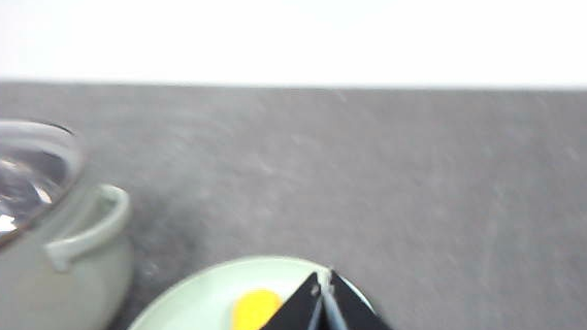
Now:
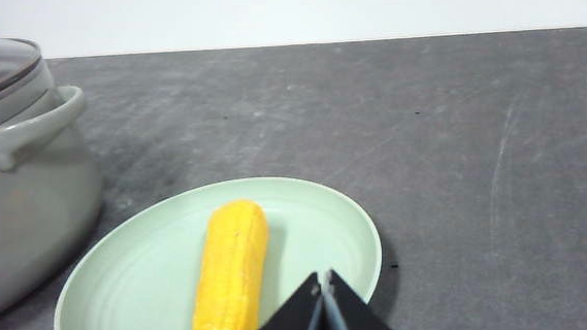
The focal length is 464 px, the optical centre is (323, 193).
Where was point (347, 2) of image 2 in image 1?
[352, 52]
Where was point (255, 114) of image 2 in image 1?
[266, 172]
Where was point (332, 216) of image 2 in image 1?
hidden
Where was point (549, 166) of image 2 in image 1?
[533, 256]
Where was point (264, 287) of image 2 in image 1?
out of view
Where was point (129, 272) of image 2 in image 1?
out of view
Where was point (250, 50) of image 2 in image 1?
[257, 88]
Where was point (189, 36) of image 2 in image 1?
[199, 71]
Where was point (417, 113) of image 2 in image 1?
[416, 183]
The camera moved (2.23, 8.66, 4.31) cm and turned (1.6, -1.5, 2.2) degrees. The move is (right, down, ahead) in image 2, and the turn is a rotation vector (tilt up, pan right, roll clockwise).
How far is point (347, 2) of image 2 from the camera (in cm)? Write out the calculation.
Match in image 1: (352, 52)
Lens distortion: small
Without the rotation = (352, 52) rotated by (-1.6, 1.5, -2.2) degrees = (359, 65)
Parallax in y = 65 - 2 = 63 px
Pixels from centre = 65 - 193 = -128 px
Depth = (focal length · move down - pixels from centre · move ahead) / parallax = (464 · 8.66 - (-128) · 4.31) / 63 = (4018.24 - (-551.68)) / 63 = 4569.92 / 63 = 72.5 cm
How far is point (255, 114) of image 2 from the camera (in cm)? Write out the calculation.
Match in image 1: (266, 172)
Lens distortion: small
Without the rotation = (266, 172) rotated by (-1.6, 1.5, -2.2) degrees = (278, 187)
Parallax in y = 187 - 114 = 73 px
Pixels from centre = 187 - 193 = -6 px
Depth = (focal length · move down - pixels from centre · move ahead) / parallax = (464 · 8.66 - (-6) · 4.31) / 73 = (4018.24 - (-25.86)) / 73 = 4044.1 / 73 = 55.4 cm
